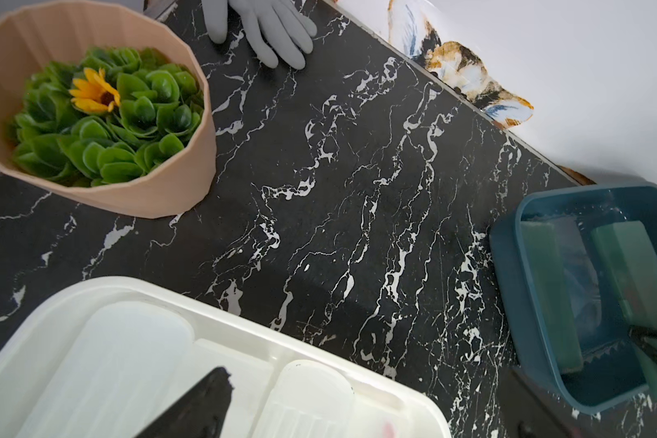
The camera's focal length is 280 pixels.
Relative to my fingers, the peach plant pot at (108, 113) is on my left.
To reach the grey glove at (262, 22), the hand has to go left.
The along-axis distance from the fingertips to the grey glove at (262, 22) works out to 36.4 cm.
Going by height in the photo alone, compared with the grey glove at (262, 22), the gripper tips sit lower.
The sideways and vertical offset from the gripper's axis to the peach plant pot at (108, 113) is 17.1 cm left and 6.7 cm up.
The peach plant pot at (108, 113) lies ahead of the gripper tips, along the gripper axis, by 13.3 cm.
